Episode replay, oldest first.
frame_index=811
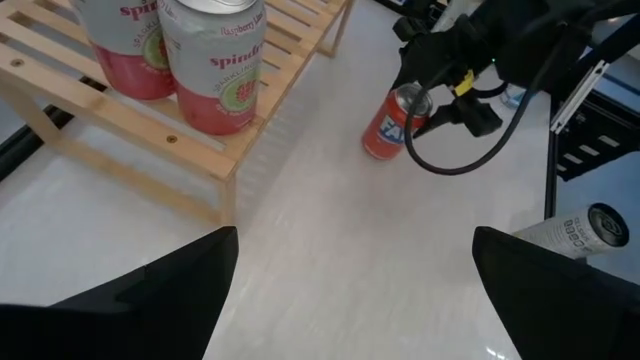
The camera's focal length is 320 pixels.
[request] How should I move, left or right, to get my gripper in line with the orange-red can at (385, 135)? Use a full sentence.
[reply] From the hand's current position, the orange-red can at (385, 135) is to the right.
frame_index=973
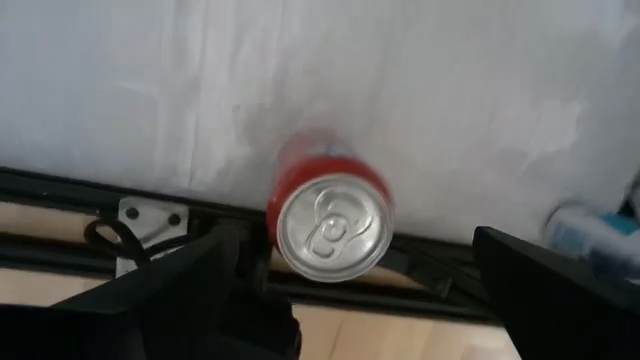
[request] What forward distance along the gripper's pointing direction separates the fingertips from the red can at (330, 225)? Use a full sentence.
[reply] The red can at (330, 225) lies ahead of the gripper tips, along the gripper axis, by 4.6 centimeters.
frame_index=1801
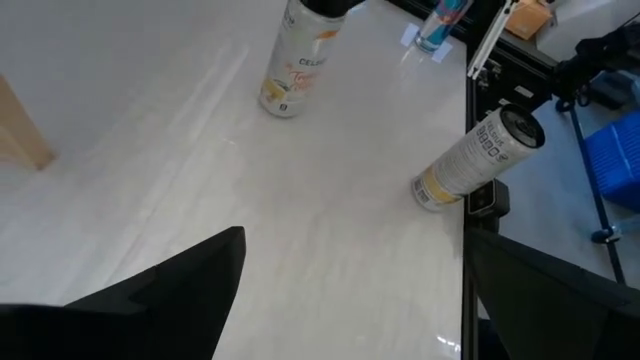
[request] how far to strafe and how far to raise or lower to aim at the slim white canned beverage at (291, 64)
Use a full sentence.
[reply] The in-plane displacement between the gripper axis and the slim white canned beverage at (291, 64) amounts to 4.5 centimeters to the left and 5.7 centimeters up.
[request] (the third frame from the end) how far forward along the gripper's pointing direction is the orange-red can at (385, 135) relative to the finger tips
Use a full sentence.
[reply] Along the gripper's pointing direction, the orange-red can at (385, 135) lies ahead of the fingertips by 36.5 centimeters.
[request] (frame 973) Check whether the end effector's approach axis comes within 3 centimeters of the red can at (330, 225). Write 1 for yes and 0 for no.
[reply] 1
